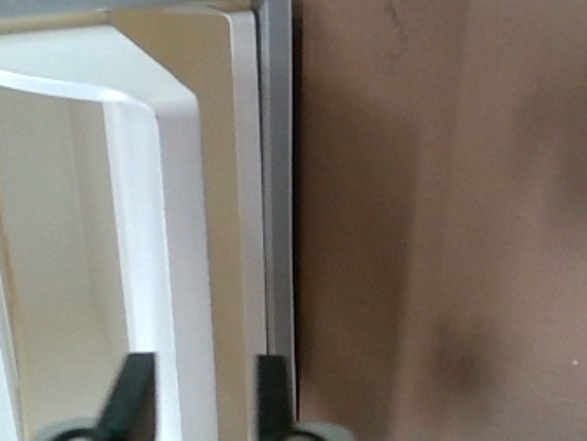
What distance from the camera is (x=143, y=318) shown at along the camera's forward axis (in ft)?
0.67

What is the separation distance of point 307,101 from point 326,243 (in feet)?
0.21

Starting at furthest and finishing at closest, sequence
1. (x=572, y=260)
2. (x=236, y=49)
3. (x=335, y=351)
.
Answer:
(x=335, y=351) → (x=236, y=49) → (x=572, y=260)

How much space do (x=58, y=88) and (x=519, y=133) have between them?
128 millimetres

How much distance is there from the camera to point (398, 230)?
0.837ft

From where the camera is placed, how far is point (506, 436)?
215mm

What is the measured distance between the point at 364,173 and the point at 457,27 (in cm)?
8.2

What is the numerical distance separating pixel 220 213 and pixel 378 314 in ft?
0.35

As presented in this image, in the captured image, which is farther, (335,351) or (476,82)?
(335,351)

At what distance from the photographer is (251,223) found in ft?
1.11

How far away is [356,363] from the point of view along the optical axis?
307 millimetres

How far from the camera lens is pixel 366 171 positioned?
26.9 cm

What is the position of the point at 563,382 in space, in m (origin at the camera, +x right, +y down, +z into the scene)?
(0.071, 0.042, 0.188)

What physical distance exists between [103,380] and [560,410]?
390 millimetres

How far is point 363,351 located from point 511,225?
0.12 m

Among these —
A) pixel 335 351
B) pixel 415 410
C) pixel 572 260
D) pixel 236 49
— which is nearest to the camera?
pixel 572 260

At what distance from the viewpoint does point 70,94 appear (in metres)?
0.18

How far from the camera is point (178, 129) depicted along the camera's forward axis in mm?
173

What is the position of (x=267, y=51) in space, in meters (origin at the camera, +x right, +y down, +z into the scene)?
(-0.012, -0.077, 0.301)

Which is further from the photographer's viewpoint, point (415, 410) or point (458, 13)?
point (415, 410)

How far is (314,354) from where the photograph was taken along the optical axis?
0.35 m

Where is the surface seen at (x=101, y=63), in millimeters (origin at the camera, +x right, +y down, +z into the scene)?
(-60, -49, 204)

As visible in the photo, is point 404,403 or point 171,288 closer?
point 171,288
